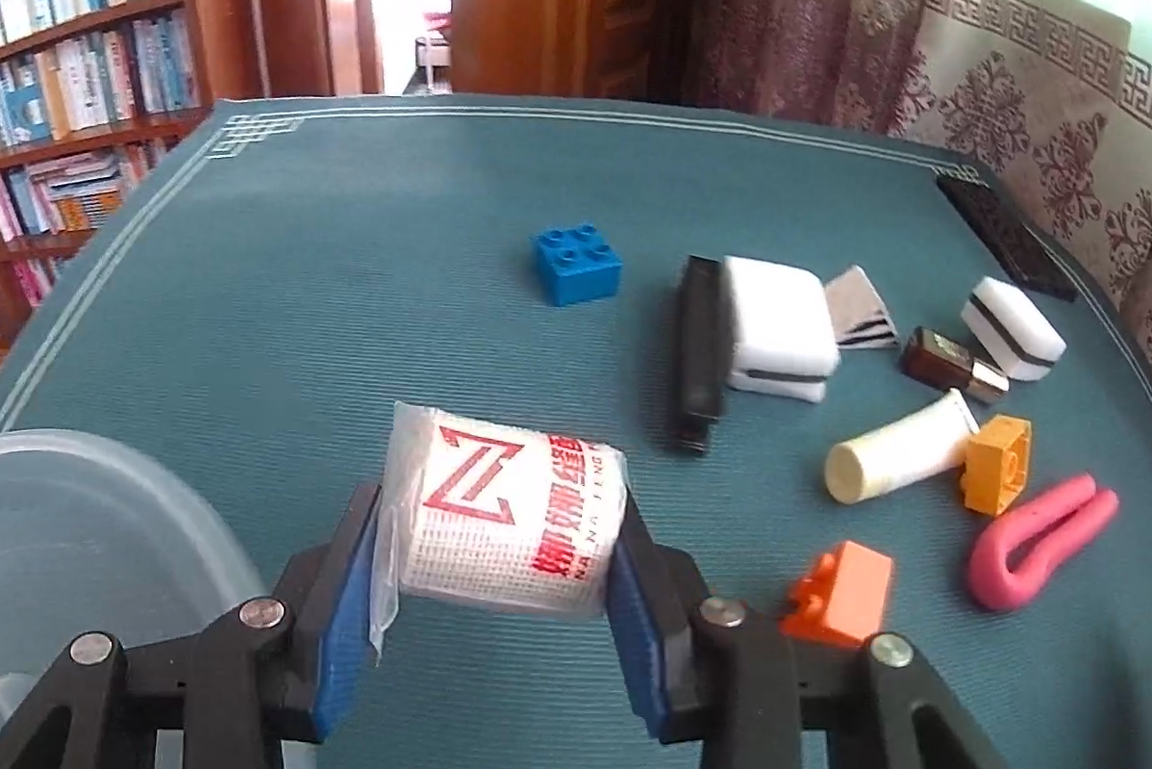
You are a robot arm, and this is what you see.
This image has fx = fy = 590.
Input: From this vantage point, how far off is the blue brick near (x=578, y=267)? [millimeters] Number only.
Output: 257
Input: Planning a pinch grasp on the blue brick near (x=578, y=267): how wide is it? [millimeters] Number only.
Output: 36
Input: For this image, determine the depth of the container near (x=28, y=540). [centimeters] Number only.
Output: 16.3
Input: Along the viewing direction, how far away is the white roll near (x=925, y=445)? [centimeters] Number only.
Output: 18.4
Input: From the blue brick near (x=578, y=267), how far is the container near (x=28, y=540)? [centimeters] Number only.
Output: 25.7
